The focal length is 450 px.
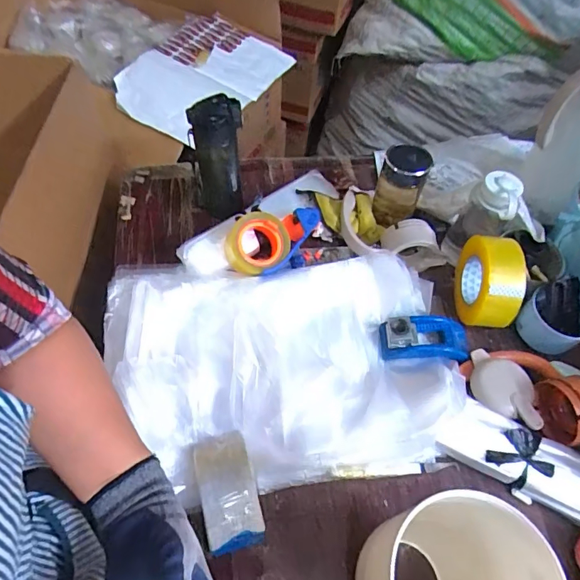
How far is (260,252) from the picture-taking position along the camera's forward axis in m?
0.706

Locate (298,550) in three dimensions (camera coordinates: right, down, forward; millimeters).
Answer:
(10, 313, 535)

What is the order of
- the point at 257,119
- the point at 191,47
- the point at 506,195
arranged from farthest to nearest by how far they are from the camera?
the point at 257,119, the point at 191,47, the point at 506,195

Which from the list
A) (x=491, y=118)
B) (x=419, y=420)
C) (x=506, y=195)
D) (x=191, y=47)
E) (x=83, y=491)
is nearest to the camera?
(x=83, y=491)

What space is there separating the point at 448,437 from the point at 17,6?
1239 mm

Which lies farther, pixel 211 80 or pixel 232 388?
pixel 211 80

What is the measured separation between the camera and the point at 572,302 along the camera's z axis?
664 mm

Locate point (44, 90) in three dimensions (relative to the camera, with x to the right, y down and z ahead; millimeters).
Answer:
(-369, -300, 670)

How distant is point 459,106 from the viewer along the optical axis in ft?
3.636

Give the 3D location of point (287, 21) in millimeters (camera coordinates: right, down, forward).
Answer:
(-6, -540, 896)

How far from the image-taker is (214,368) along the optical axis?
1.936 ft

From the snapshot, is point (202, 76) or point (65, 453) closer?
point (65, 453)

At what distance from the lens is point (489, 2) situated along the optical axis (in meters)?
1.002

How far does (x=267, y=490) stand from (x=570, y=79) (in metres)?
0.759

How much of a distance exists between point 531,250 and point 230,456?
0.547 m

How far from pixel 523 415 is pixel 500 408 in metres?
0.029

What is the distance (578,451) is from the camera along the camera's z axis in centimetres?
56.6

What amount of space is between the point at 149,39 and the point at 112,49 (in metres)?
0.119

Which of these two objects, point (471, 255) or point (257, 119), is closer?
point (471, 255)

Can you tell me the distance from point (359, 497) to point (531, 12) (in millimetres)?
1145

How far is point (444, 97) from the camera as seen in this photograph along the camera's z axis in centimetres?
109.7

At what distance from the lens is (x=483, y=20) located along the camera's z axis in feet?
3.500

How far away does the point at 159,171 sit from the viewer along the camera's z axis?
788mm
